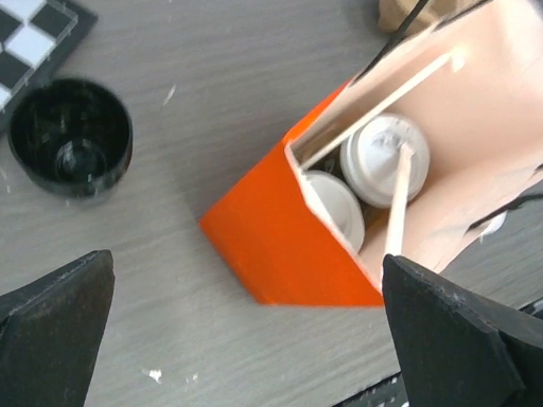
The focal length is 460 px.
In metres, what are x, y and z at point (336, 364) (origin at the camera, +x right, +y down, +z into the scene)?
(0.070, 0.173, 0.494)

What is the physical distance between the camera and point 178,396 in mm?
438

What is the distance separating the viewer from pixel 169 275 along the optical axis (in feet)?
1.51

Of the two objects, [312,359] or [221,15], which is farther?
[221,15]

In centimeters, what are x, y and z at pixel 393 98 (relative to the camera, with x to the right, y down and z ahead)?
(10.5, -9.0, 39.7)

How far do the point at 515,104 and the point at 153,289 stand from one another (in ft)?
1.18

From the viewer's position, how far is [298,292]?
14.01 inches

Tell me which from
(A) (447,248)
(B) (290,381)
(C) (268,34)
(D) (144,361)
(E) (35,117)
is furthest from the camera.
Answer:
(C) (268,34)

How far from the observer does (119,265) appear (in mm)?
448

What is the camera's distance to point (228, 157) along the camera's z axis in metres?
0.51

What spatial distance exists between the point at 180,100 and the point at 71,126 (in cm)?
13.8

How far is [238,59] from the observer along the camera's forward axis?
1.773 feet

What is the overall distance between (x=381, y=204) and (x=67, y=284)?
0.35m

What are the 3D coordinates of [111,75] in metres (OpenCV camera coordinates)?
(-0.173, -0.138, 0.489)

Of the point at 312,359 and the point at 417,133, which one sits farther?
the point at 312,359

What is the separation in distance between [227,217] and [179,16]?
0.915 feet

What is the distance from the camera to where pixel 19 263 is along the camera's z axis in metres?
0.42

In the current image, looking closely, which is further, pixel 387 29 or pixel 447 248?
pixel 387 29

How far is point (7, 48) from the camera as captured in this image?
17.36 inches

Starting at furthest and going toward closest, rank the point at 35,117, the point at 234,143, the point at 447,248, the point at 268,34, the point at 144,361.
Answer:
the point at 268,34 → the point at 234,143 → the point at 144,361 → the point at 35,117 → the point at 447,248

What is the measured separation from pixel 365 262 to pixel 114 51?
0.35 meters

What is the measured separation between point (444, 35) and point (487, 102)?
7.2 cm

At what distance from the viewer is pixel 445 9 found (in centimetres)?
58.1
